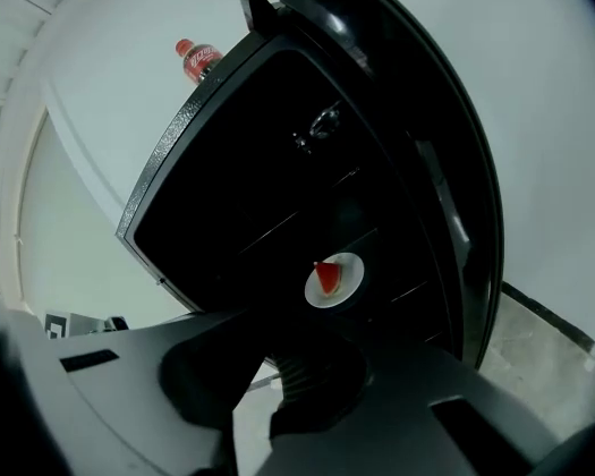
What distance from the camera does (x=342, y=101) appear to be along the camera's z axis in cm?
12.2

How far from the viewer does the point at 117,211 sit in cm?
49.5

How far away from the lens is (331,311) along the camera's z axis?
355 mm

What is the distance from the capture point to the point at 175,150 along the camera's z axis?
0.420ft

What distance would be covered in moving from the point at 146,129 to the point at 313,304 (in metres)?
0.786

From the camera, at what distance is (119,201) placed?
483 millimetres

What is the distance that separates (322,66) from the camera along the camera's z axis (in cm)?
10.0

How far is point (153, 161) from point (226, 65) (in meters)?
0.121

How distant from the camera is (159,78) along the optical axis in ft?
1.093

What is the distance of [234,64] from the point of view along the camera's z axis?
95mm

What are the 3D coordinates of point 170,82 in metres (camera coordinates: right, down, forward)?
(-0.423, -0.536, 0.348)

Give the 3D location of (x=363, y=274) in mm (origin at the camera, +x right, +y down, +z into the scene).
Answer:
(138, 78, 354)

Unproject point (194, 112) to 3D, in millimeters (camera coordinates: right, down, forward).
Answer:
(-90, -113, 113)

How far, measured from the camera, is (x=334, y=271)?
15.34 inches
